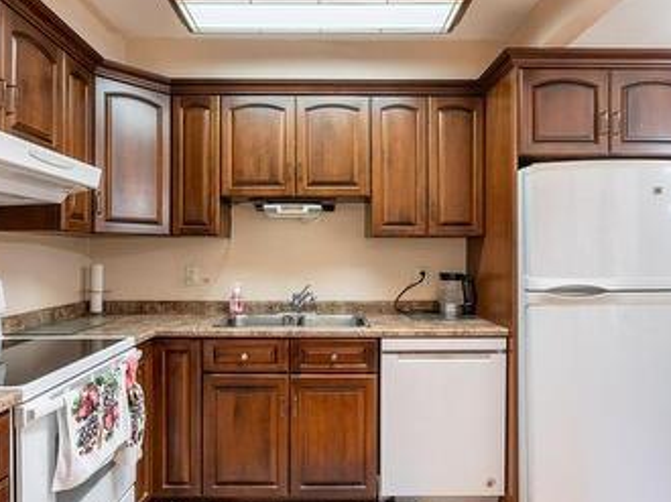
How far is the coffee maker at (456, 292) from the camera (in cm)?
299.0
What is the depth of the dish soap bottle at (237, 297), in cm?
299.6
